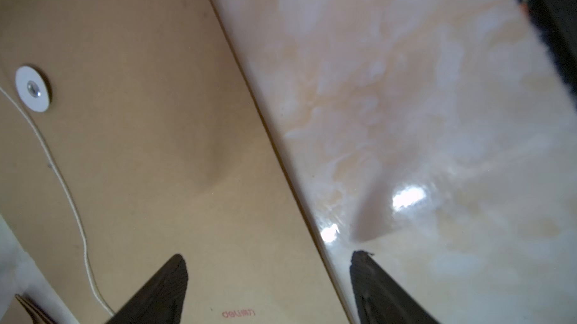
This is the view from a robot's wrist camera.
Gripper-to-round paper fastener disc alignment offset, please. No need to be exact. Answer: left 138 millimeters / up 60 millimeters
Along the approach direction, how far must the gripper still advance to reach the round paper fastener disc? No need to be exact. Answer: approx. 60 millimeters
